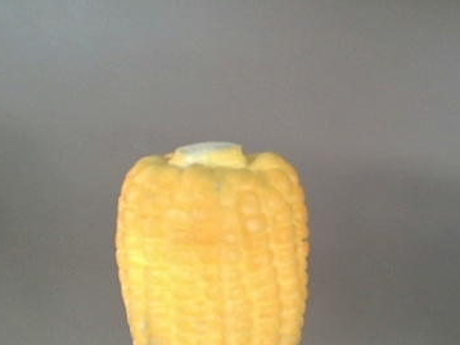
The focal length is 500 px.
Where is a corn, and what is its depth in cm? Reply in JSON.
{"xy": [211, 223], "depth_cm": 11.2}
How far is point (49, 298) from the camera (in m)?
0.520
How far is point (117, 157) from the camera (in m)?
0.486
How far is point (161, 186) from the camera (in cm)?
11.7
